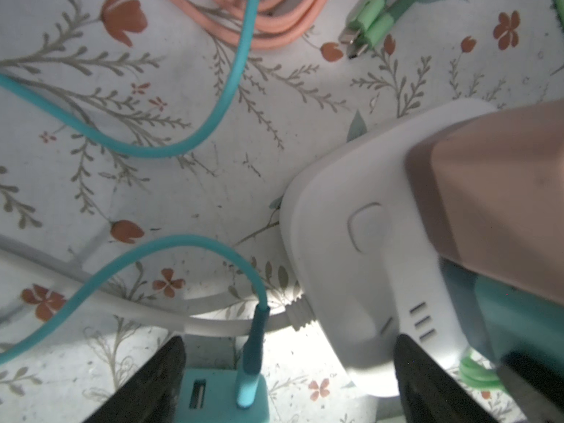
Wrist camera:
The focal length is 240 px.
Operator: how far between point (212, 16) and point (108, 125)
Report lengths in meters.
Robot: 0.056 m.
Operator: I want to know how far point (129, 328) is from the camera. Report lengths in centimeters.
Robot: 10.8 cm.
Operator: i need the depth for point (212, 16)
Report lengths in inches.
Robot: 3.8 in.
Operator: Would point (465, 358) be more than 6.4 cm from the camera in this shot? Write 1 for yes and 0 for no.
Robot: 1
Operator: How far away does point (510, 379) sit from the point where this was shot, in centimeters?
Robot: 7.5 cm.
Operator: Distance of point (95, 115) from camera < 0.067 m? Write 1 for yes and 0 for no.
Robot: 0
